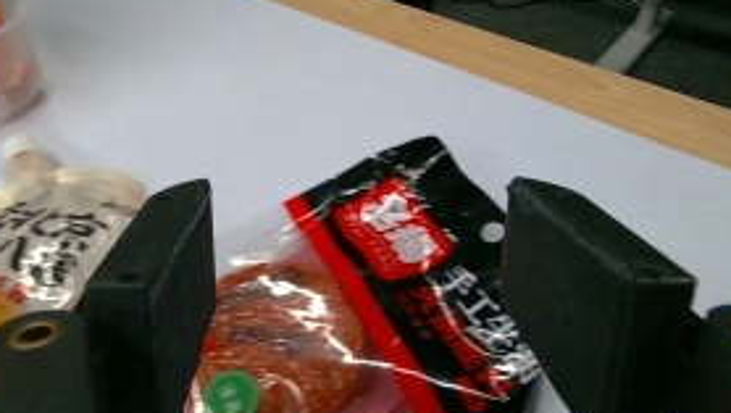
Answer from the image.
The range from the camera to point (656, 369) is 0.08 m.
The range from the camera to point (101, 190) is 0.24 m.
The range from the camera to point (450, 198) is 0.22 m.
The range from the camera to point (287, 82) is 0.31 m.
The range from the camera to point (356, 232) is 0.21 m.
